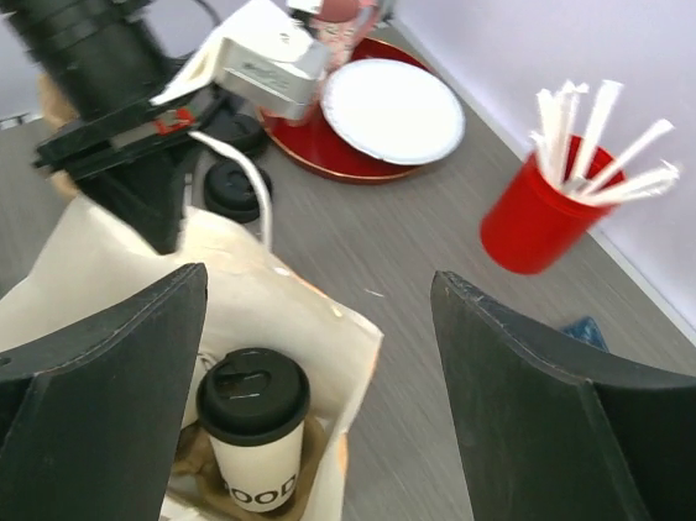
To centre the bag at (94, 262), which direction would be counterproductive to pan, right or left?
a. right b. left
a
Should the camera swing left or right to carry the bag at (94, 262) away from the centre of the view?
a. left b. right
b
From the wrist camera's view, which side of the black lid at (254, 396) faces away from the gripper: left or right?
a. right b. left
b
